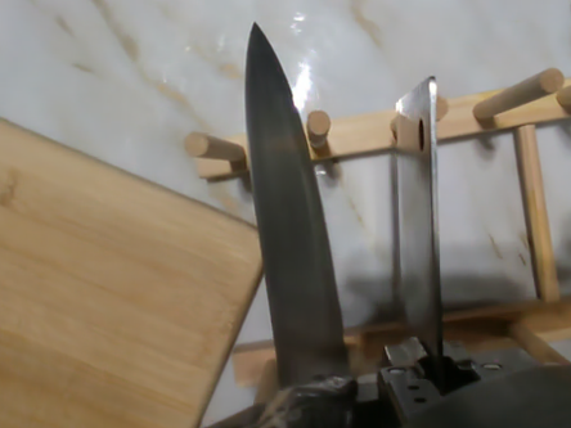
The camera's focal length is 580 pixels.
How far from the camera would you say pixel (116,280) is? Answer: roughly 30.4 cm
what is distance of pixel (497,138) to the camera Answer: roughly 30.9 cm
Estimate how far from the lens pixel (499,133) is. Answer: roughly 30.9 cm
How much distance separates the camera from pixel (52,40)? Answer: roughly 31.8 cm
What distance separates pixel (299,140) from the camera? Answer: roughly 28.8 cm
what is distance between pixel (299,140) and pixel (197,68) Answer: roughly 7.3 cm
